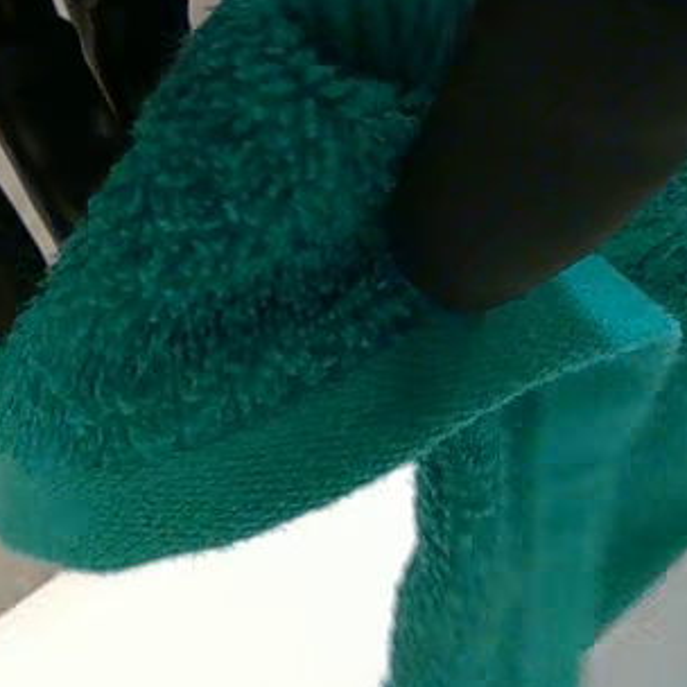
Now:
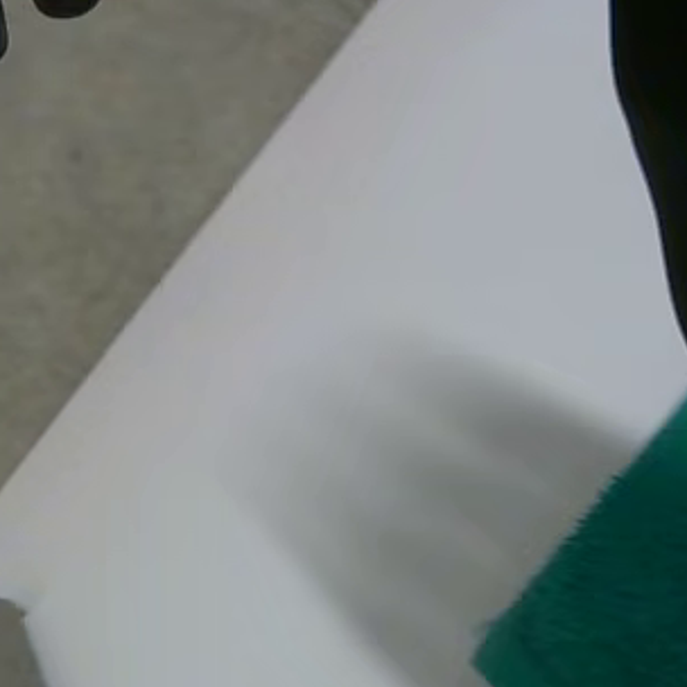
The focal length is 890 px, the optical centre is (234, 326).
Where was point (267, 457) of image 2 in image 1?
out of view
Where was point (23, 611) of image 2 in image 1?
out of view
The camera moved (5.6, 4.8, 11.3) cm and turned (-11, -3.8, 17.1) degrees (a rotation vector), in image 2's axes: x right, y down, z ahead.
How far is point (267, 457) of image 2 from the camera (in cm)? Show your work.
In image 1: out of view, so can't triangulate
Depth: about 37.4 cm
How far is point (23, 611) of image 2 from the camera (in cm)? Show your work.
In image 1: out of view, so can't triangulate
Depth: about 47.3 cm
